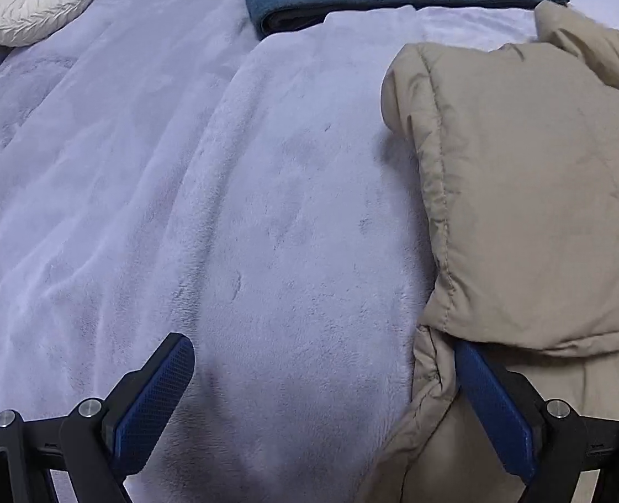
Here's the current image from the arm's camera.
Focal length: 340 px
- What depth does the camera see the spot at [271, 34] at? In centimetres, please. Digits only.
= 31.3
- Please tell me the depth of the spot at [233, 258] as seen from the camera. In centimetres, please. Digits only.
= 16.4
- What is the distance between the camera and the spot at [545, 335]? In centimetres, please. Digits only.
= 9.1
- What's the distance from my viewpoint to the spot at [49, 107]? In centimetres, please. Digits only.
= 30.8
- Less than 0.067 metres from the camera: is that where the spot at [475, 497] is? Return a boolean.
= False
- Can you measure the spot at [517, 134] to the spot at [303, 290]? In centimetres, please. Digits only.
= 11.9
